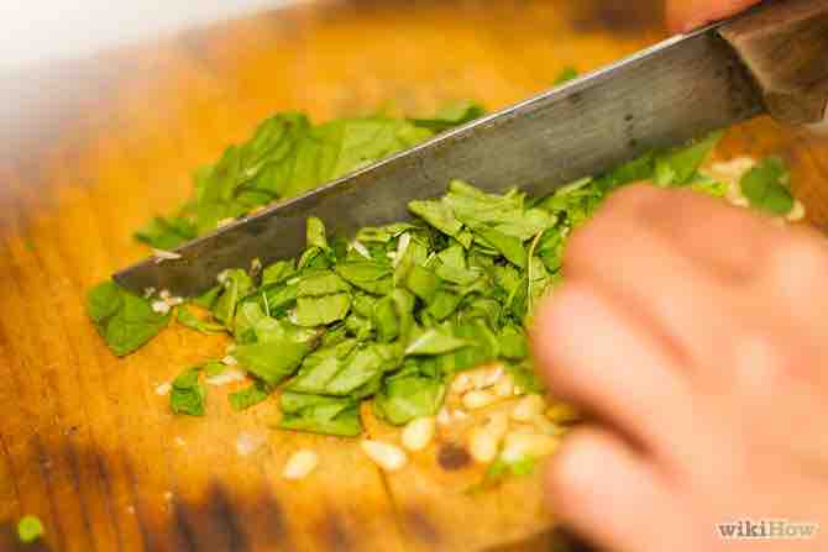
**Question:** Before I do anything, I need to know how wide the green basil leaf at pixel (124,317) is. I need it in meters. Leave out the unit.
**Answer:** 0.022

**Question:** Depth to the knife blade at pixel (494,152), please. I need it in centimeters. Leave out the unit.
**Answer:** 37.2

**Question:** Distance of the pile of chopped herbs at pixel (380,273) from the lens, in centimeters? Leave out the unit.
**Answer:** 36.1

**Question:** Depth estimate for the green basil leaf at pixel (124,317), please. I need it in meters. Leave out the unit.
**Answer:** 0.374

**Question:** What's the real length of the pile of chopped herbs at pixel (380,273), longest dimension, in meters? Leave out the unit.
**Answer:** 0.188

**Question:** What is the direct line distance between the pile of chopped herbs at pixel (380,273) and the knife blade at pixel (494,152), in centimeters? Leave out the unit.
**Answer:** 4.7

